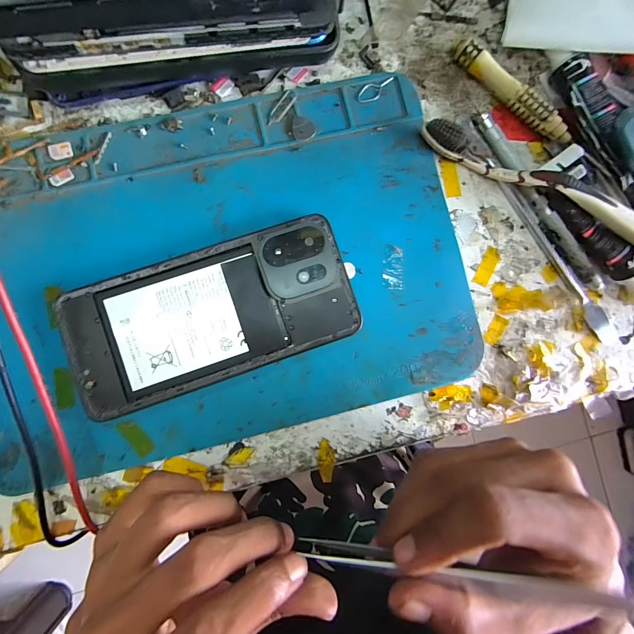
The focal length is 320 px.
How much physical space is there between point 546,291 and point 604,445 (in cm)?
130.5

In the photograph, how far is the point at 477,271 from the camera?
0.208 metres

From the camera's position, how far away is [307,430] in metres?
0.196

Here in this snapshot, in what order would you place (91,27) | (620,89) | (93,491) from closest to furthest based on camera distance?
1. (91,27)
2. (93,491)
3. (620,89)

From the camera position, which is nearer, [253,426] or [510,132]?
[253,426]

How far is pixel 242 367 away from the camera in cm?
18.5

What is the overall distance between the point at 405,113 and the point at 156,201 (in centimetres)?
16.4

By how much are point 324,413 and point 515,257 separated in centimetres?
15.7

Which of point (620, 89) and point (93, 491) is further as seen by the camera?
point (620, 89)

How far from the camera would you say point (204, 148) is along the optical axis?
7.51 inches

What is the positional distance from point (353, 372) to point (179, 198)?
14.8 cm

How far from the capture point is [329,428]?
19.7 cm

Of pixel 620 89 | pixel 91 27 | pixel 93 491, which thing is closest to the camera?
pixel 91 27

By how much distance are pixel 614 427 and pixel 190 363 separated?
147.3 centimetres

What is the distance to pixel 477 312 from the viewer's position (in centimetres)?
20.7

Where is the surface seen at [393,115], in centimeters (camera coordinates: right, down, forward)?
(4.8, -12.8, 20.2)

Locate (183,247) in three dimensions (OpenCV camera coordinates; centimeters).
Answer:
(-8.1, -4.2, 19.3)

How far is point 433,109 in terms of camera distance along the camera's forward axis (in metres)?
0.207

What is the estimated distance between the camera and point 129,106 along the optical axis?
0.189 m

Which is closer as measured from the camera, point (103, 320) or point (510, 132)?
point (103, 320)

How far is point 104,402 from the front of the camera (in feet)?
0.582

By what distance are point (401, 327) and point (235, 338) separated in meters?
0.100

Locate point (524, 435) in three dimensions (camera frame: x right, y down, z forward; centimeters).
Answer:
(80.5, 45.8, 129.8)
